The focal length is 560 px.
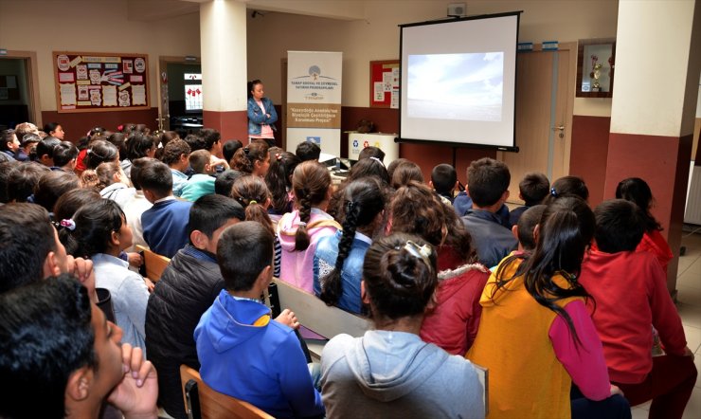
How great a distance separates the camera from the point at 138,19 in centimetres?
939

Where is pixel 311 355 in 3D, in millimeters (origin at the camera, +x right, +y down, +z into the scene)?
(-167, 621, 2389)

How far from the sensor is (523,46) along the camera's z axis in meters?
6.89

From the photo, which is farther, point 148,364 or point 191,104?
point 191,104

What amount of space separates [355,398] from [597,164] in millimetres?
5909

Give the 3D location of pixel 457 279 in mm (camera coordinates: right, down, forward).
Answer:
(341, 223, 1801)

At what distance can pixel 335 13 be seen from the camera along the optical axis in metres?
8.16

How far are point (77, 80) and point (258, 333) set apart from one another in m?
8.71

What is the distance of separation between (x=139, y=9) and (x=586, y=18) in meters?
6.76

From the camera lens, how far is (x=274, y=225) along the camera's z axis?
3.02 m

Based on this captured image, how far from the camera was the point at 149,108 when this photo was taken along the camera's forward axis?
32.3 ft

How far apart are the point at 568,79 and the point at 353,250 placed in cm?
533

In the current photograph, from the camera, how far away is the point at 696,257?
17.5 feet

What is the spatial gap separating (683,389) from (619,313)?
0.54 metres

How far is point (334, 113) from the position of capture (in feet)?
28.1

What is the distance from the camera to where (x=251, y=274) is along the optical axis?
1717 mm

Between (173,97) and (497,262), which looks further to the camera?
(173,97)

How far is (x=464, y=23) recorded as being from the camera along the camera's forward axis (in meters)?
6.95

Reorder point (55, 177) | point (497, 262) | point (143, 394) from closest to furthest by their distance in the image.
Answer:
point (143, 394)
point (497, 262)
point (55, 177)

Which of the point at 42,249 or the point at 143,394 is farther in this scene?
the point at 42,249

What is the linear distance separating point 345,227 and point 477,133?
5207mm

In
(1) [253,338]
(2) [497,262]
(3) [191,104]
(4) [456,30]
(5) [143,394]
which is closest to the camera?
(5) [143,394]

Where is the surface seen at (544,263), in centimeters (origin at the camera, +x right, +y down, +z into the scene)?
(56, 16, 163)
